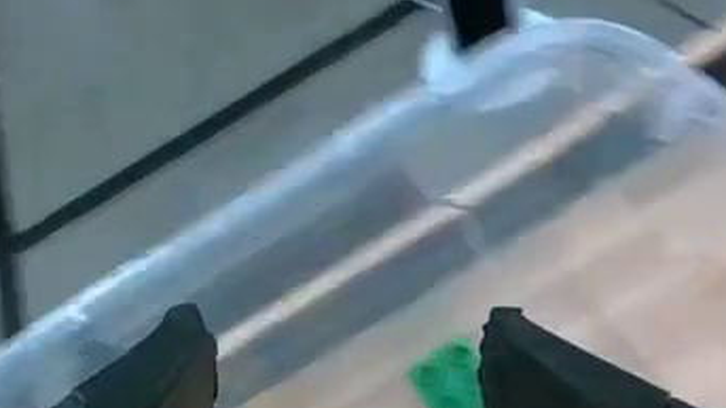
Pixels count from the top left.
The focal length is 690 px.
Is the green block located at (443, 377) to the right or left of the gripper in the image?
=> Right
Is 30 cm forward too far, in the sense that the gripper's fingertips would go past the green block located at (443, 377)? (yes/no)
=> Yes
